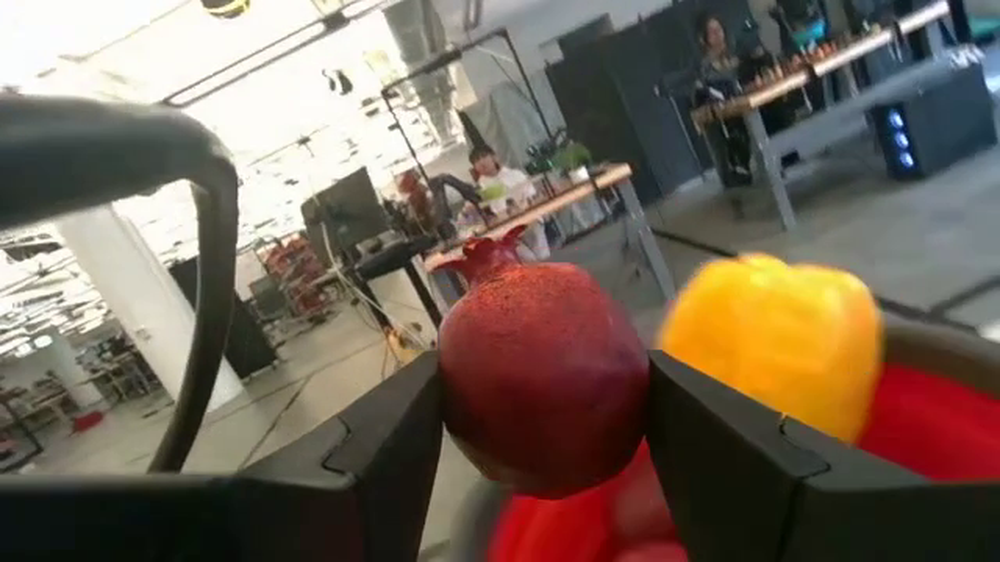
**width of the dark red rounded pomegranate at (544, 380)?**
~4.0 centimeters

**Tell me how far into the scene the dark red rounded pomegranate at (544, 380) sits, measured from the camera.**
~9.0 centimeters

